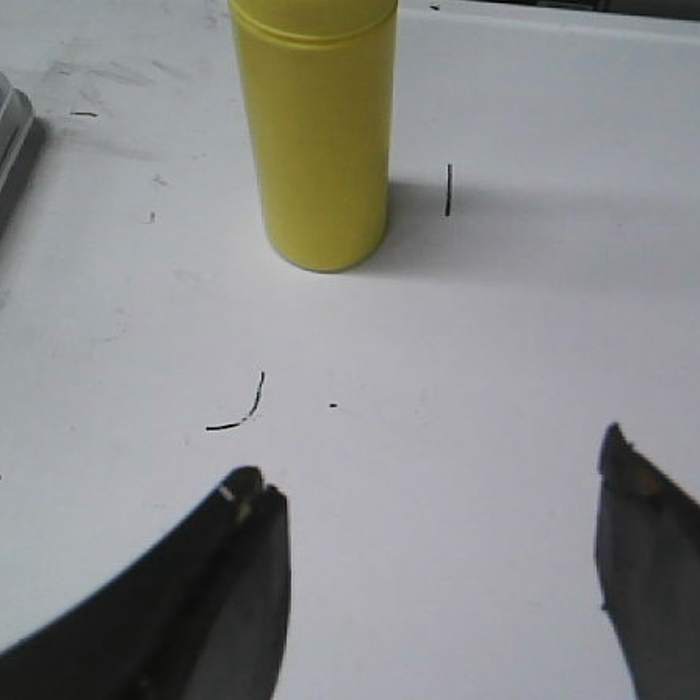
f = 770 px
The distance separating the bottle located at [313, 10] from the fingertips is 8.0 in.
